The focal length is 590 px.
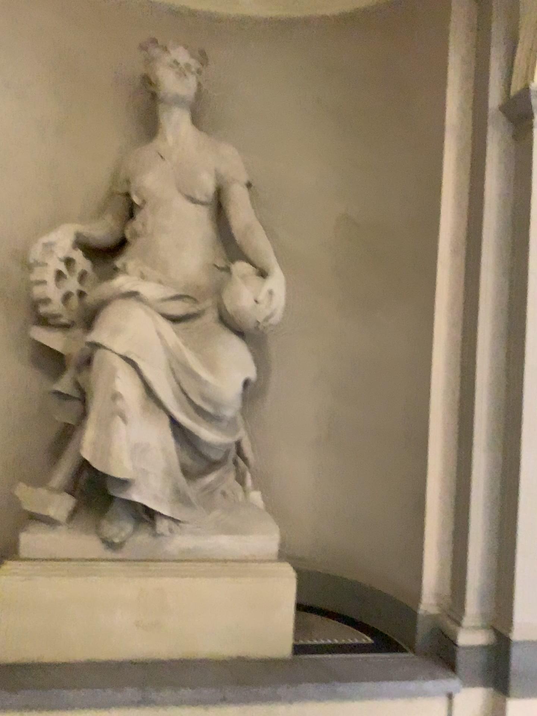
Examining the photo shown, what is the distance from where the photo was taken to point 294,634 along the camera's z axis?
352 cm

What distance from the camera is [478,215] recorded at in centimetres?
348

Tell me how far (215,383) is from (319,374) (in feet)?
4.11

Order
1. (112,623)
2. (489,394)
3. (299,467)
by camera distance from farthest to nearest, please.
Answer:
(299,467) → (489,394) → (112,623)

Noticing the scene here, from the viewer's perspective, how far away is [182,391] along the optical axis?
3189 millimetres

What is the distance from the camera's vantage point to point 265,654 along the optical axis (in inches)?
128

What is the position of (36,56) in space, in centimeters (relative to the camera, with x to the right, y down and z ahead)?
(-156, -201, 399)

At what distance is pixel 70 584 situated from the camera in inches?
121

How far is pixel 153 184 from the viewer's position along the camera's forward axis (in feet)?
12.2

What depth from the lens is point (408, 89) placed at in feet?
13.1

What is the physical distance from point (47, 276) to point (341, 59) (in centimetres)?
264

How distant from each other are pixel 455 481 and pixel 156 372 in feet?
6.07

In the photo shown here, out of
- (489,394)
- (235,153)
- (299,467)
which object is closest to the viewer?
(489,394)

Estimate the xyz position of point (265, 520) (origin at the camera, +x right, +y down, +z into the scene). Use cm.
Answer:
(-2, 98, 354)

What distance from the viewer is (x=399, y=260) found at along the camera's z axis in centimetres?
394

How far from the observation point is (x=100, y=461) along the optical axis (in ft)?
9.47

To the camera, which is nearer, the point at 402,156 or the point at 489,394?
the point at 489,394

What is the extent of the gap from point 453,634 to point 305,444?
1516mm

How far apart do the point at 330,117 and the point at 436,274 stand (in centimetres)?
157

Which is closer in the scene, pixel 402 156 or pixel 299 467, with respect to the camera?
pixel 402 156

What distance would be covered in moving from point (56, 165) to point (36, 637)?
293 cm

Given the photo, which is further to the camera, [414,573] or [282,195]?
[282,195]

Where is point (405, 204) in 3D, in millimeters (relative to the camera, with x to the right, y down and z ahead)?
(900, -1004, 3939)
